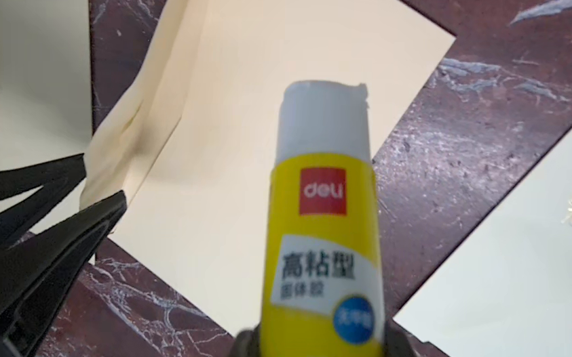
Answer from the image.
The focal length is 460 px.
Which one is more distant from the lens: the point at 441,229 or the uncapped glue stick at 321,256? The point at 441,229 is the more distant one.
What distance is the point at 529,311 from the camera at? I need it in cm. Around 21.4 cm.
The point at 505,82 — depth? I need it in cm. I'd estimate 17.1 cm.
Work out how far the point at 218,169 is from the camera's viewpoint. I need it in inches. Maybe 9.9 in.
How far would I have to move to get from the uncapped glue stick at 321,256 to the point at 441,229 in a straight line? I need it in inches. About 5.4 in apart.
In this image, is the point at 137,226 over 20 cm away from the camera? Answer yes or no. yes
